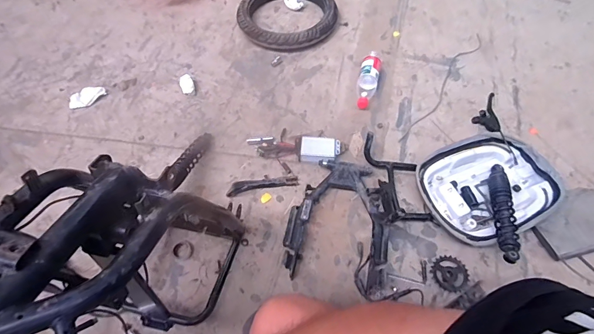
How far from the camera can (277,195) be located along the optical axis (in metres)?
0.97

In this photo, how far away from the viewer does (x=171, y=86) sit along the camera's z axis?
117.3 centimetres

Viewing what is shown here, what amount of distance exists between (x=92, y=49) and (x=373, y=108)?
1.07 meters

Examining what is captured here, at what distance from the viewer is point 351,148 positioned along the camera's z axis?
1.04 meters

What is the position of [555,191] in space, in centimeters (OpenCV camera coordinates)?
(67.5, 6.3, 90.5)

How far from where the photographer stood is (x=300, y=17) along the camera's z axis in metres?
1.35

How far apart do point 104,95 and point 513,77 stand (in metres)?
1.41

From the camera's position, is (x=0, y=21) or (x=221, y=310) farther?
(x=0, y=21)

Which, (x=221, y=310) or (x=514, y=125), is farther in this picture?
(x=514, y=125)

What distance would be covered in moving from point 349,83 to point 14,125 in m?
1.12

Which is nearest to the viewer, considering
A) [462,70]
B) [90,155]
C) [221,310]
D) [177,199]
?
[177,199]

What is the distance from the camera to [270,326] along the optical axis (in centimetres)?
37.0

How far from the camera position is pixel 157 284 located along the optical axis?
84.7cm

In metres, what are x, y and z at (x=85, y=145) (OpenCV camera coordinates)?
(-0.663, -0.068, 1.081)

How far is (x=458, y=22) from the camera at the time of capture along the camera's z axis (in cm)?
133.5

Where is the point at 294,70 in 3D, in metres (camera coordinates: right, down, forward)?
(-0.009, -0.340, 1.220)

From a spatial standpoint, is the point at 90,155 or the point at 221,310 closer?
the point at 221,310

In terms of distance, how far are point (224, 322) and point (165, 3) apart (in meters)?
1.26

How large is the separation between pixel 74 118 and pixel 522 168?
4.541ft

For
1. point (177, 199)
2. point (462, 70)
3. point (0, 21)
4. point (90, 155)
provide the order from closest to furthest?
point (177, 199), point (90, 155), point (462, 70), point (0, 21)

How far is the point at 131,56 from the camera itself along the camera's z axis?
127.5cm

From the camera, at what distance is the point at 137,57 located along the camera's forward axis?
127.2 centimetres

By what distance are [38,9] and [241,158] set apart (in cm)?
119.9
